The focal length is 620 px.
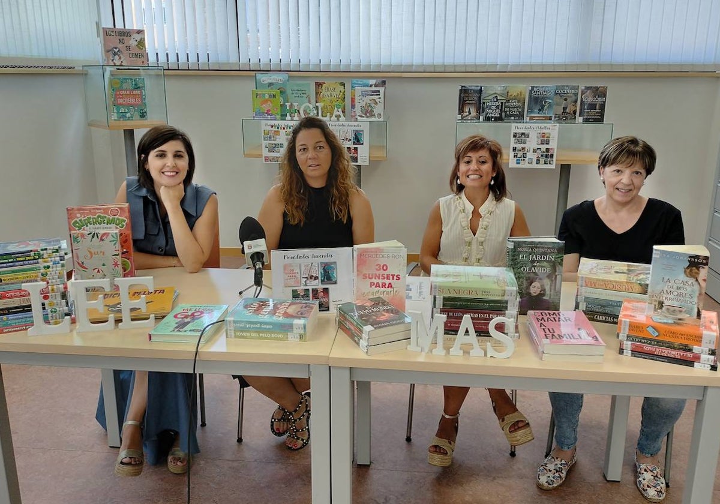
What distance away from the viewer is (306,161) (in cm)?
261

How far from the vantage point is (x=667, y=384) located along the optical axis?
1534mm

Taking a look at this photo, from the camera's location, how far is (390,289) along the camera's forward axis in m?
1.83

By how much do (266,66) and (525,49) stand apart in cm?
198

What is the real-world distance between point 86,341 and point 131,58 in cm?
315

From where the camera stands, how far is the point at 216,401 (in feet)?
9.32

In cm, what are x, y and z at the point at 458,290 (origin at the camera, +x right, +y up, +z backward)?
(27, -11, -167)

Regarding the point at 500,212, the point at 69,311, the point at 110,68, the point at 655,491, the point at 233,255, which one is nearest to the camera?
the point at 69,311

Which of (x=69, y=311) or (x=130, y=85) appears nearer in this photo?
(x=69, y=311)

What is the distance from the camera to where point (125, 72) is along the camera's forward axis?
168 inches

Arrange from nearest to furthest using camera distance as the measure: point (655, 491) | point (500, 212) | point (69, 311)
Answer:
point (69, 311), point (655, 491), point (500, 212)

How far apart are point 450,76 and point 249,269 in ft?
9.63

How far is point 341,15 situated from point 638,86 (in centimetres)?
227

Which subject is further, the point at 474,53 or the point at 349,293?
the point at 474,53

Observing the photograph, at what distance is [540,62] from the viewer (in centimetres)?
462

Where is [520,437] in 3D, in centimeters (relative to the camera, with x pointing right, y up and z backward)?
(60, -69, -229)

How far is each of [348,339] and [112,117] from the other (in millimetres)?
3300

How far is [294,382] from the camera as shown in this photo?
8.01ft

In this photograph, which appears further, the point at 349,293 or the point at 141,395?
the point at 141,395

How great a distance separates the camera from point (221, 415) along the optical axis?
2713 mm

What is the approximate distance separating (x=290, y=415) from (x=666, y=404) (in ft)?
4.51

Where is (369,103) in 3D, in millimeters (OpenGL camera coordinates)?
(71, 1068, -4438)

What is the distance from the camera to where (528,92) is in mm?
4152
